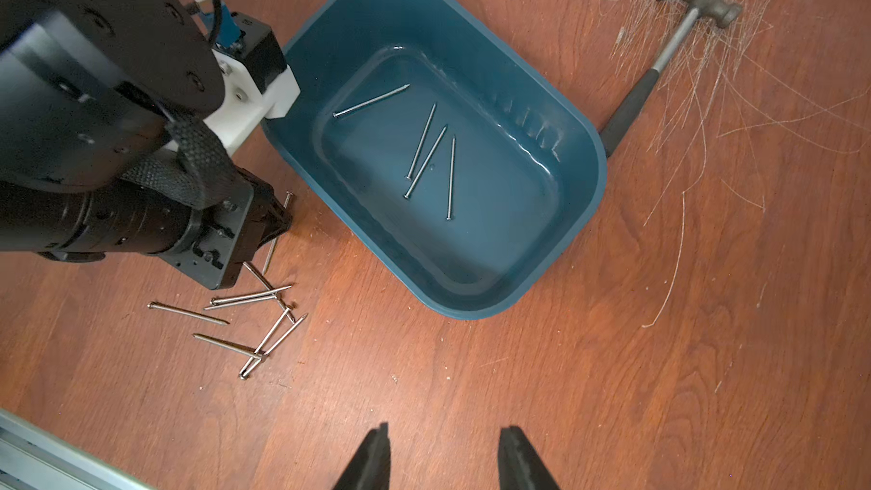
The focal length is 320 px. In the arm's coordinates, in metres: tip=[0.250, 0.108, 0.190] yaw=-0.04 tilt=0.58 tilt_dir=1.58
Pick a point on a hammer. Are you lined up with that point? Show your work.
Hammer: at (705, 0)
Going straight down, the gripper lands at: (459, 357)
Offset right in the picture ≈ 0.212 m
Offset up in the picture ≈ 0.285 m
Picture right, in the arm's axes = (cos(yaw), sin(yaw)) = (cos(-0.04), sin(-0.04)) = (0.999, -0.040)
Picture up, in the arm's axes = (-sin(yaw), cos(yaw)) = (0.040, 0.999)
Move = offset right × picture right + offset up × picture up = 0.212 × (0.999, -0.040) + 0.285 × (0.040, 0.999) = (0.223, 0.276) m
New position = tip + move = (0.250, 0.108) + (0.223, 0.276) = (0.473, 0.384) m
Length of the move = √(0.223² + 0.276²) = 0.355 m
Lined up (within 0.02 m)? 0.355 ≥ 0.02, so no
